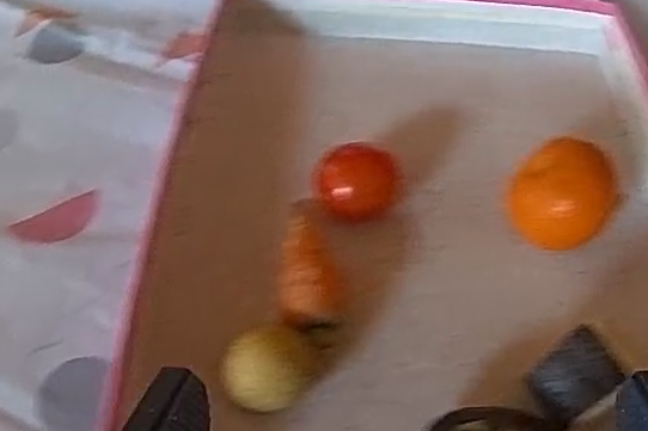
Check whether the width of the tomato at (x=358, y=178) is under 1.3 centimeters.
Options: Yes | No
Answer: No
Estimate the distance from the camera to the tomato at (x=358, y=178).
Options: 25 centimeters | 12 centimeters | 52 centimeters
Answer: 25 centimeters
